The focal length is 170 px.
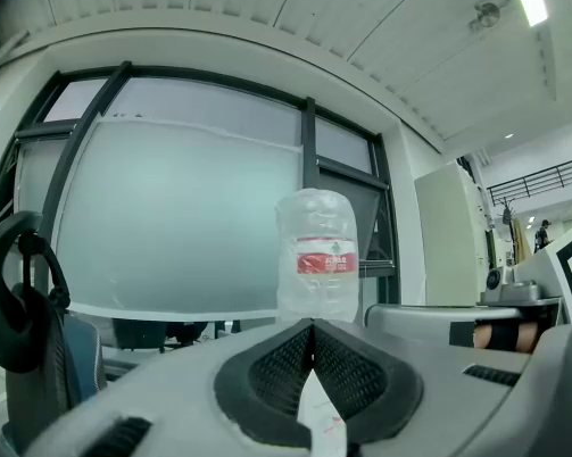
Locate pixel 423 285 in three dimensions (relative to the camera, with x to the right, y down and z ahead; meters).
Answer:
(1.106, 0.471, 1.097)

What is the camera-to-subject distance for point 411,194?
131.6 centimetres

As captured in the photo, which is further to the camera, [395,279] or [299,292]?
[395,279]

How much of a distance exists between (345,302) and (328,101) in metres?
1.74

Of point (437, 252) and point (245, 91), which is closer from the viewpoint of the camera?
point (437, 252)

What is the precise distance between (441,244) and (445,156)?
6.214 ft

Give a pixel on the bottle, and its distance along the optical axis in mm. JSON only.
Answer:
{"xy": [318, 260], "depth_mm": 458}

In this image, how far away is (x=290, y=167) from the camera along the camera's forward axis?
1.27 meters

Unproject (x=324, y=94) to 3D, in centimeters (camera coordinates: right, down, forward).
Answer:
(32.5, -124.7, 134.4)

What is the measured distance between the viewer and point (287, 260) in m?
0.51

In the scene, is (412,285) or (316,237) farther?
(412,285)

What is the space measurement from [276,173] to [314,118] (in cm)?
64.8

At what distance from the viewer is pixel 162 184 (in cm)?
93.9

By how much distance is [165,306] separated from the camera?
83.8 centimetres

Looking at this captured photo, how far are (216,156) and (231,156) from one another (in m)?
0.10

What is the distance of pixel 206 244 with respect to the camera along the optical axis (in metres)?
0.98

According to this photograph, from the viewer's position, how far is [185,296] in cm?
89.1

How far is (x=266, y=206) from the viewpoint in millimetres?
1151
